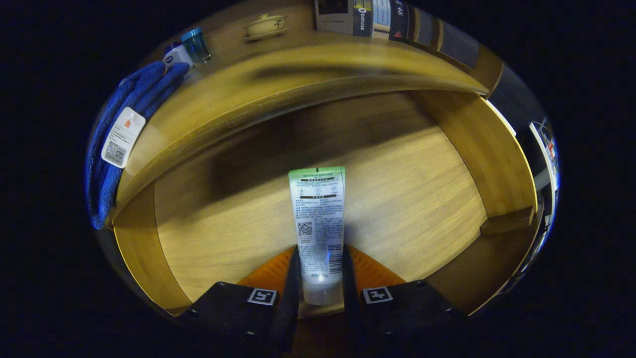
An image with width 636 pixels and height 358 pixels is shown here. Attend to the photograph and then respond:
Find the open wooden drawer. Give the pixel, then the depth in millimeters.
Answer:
[408, 179], 171 millimeters

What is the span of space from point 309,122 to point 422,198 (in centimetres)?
17.1

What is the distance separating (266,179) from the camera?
0.169m

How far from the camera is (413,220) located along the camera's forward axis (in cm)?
16.1

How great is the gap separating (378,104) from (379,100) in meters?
0.013

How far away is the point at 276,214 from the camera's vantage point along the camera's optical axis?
0.531 feet

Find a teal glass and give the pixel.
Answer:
(195, 45)

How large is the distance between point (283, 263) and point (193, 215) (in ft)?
0.484

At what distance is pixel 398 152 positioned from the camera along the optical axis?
0.180 metres

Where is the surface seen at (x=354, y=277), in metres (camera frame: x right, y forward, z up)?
(0.021, 0.088, -0.068)

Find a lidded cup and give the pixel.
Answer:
(265, 26)

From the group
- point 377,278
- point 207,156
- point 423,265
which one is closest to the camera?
point 377,278

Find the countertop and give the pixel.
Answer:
(298,64)

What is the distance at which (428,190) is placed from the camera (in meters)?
0.167

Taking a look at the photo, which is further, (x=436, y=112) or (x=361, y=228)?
(x=436, y=112)

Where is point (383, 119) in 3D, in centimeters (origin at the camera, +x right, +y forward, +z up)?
(8.3, 19.0, 10.1)

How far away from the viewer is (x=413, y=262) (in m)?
0.151

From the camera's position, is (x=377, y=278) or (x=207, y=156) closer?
(x=377, y=278)

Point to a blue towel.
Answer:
[124, 104]

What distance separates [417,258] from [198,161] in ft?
1.035

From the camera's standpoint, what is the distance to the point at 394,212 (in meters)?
0.163

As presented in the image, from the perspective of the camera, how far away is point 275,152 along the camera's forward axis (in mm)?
176
